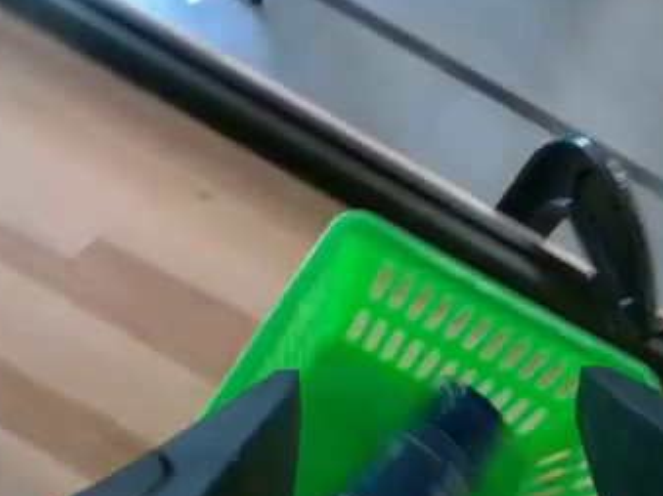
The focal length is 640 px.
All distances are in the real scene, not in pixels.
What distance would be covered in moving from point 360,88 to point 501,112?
1.308ft

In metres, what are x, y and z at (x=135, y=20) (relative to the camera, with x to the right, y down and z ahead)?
(-0.081, -0.096, 0.279)

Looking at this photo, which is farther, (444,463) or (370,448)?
(370,448)

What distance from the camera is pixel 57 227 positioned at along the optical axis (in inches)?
9.33

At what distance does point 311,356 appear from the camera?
0.706ft

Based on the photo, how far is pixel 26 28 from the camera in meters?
0.289

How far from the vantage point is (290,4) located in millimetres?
1737

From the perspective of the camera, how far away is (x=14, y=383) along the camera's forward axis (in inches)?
7.98

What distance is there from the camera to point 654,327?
22.7 centimetres

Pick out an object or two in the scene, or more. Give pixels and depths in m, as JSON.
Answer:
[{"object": "green bin", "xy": [425, 311], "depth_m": 0.198}, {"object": "ribbed cap", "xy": [468, 418], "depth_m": 0.191}]

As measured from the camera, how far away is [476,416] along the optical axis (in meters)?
0.193

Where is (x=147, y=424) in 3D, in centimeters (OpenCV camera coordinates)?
(-5.8, 5.6, 20.3)

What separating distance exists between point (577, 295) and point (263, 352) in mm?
144

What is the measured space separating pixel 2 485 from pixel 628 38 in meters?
2.345

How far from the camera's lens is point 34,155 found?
252mm

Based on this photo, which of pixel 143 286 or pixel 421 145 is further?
pixel 421 145

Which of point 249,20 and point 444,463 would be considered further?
point 249,20

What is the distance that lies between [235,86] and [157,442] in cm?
14.9
